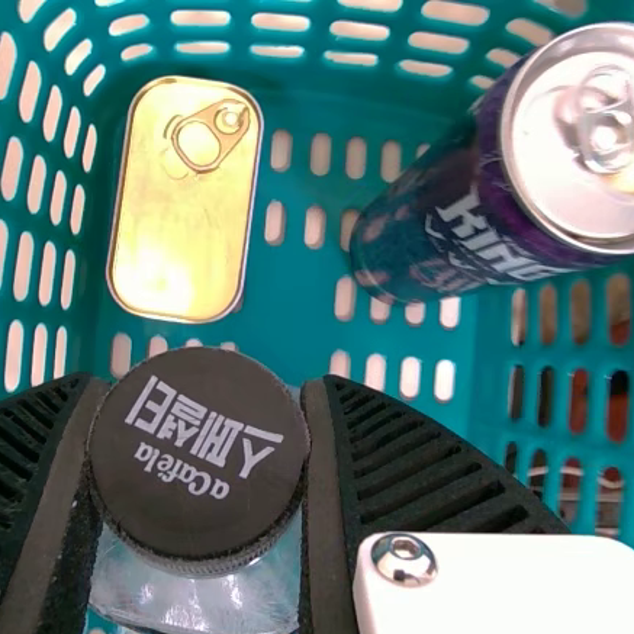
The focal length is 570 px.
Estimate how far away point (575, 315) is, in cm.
22.1
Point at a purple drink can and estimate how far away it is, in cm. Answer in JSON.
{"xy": [470, 187], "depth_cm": 14.6}
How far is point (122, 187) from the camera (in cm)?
23.1
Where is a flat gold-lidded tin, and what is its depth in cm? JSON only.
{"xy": [186, 199], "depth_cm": 23.3}
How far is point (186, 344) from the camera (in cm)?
28.3
